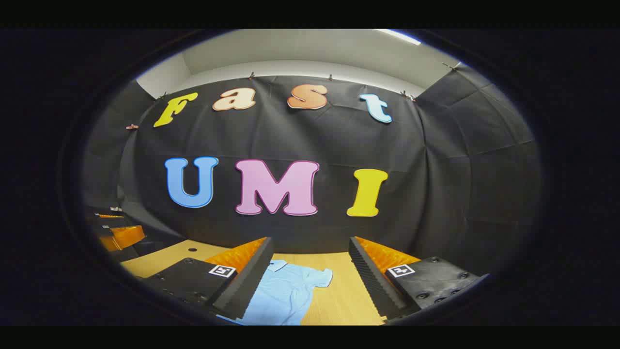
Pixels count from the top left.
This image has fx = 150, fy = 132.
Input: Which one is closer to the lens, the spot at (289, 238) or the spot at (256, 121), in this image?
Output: the spot at (256, 121)
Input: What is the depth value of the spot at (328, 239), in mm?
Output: 719 millimetres
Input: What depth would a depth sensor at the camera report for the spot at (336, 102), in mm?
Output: 602 millimetres
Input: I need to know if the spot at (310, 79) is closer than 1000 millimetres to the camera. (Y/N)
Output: Y
